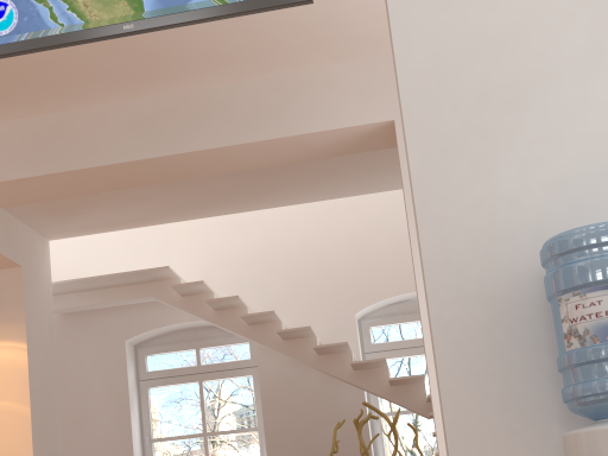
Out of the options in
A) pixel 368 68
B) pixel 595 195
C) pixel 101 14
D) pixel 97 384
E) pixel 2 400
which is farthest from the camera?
pixel 97 384

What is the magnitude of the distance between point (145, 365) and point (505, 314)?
293 inches

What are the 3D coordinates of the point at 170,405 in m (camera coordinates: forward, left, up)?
(12.23, 1.57, -2.09)

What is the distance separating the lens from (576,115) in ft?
12.2

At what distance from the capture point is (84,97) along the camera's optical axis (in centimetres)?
652

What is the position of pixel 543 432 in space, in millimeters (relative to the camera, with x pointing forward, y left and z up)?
(3461, -780, -670)

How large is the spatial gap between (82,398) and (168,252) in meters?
1.69

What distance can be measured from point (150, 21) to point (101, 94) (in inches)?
105

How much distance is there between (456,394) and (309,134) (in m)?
3.18

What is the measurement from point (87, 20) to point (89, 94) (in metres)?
2.56

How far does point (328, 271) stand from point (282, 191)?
5.55 feet

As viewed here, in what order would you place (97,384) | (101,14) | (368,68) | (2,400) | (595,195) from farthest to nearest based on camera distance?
(97,384)
(2,400)
(368,68)
(101,14)
(595,195)

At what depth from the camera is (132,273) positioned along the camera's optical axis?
934cm

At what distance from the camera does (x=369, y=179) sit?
28.8 feet

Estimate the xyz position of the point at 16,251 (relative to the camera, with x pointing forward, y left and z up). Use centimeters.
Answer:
(852, 236, -19)

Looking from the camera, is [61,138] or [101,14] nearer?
[101,14]

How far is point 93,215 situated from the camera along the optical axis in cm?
882

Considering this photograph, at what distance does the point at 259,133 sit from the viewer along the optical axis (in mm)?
6477

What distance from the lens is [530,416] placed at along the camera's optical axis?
3.48 m

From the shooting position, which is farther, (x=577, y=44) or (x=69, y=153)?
(x=69, y=153)

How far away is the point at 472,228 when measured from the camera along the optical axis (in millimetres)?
3666

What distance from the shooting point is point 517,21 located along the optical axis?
12.6 ft

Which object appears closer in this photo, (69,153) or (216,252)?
(69,153)
